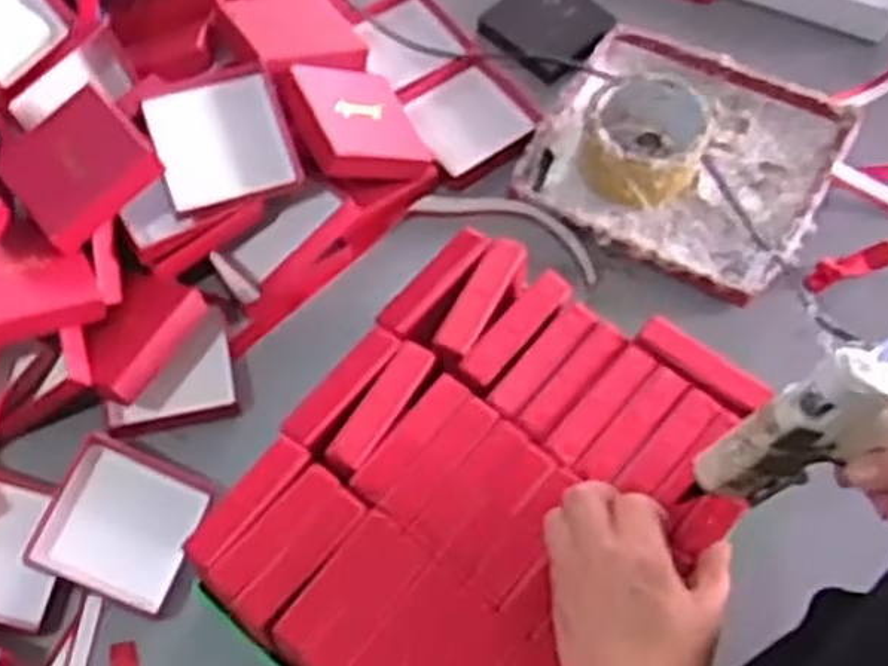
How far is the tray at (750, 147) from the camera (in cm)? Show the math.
Opposite edges: (548, 109), (815, 227)
Actual span ≈ 21.7 cm
Apparent span = √((815 − 548)² + (227 − 109)²) = 292 px
Focal length ≈ 1080 px
Depth = focal length × actual span ÷ apparent span = 1080 × 21.7 ÷ 292 = 80.3 cm
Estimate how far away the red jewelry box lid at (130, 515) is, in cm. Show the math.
Opposite edges: (153, 456), (90, 592)
Actual span ≈ 9.7 cm
Apparent span = √((153 − 90)² + (592 − 456)²) = 150 px
Depth = focal length × actual span ÷ apparent span = 1080 × 9.7 ÷ 150 = 69.8 cm
